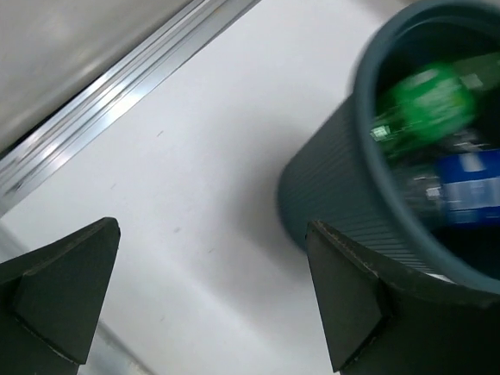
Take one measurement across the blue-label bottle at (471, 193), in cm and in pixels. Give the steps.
Actual size: about 5.7 cm
Opposite edges: (469, 152), (474, 224)
Size in pixels = sqrt((474 - 469)^2 + (224 - 152)^2) = 72 px
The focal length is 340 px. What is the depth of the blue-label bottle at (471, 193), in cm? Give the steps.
Distance = focal length * actual size / size in pixels = 340 * 5.7 / 72 = 26.9 cm
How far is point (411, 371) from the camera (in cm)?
6.9
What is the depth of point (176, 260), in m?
0.405
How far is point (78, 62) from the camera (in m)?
0.427
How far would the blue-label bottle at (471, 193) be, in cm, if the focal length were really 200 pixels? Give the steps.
Distance = focal length * actual size / size in pixels = 200 * 5.7 / 72 = 15.8 cm
